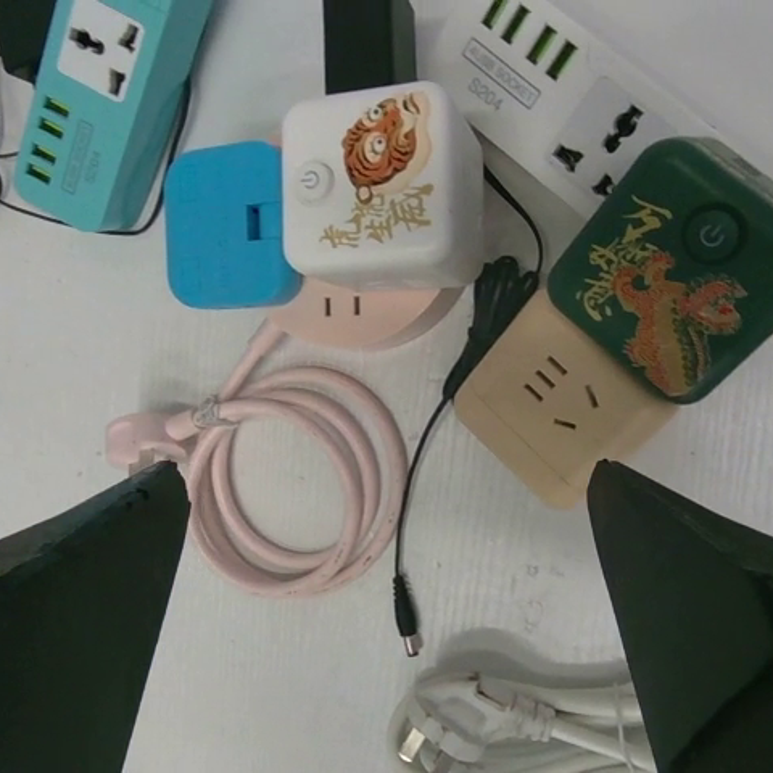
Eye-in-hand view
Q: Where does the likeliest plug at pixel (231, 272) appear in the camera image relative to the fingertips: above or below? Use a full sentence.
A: In the camera image, the likeliest plug at pixel (231, 272) is above the fingertips.
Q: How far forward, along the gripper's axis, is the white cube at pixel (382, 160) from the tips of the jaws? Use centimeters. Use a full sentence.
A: The forward distance from the fingertips along the gripper's pointing direction to the white cube at pixel (382, 160) is 10.8 centimetres.
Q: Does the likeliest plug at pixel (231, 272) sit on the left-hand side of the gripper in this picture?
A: Yes
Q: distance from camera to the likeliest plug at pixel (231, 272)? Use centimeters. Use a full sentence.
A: The range from the camera to the likeliest plug at pixel (231, 272) is 27.9 centimetres.
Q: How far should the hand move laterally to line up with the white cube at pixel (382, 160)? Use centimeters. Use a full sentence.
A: The TCP must translate sideways to align with the white cube at pixel (382, 160), by 0.3 centimetres to the left.
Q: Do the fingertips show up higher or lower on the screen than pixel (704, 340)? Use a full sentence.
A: The fingertips are lower in the photo.
